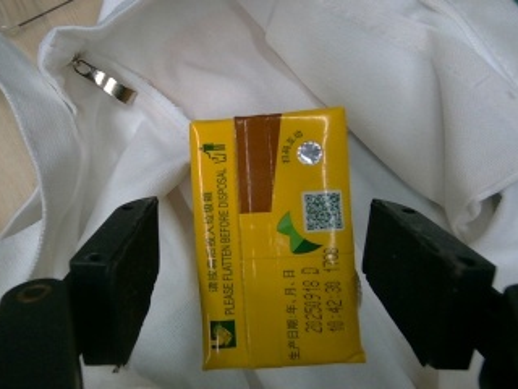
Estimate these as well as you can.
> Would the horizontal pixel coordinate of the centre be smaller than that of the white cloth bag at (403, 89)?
yes
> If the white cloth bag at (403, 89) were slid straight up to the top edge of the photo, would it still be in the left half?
no
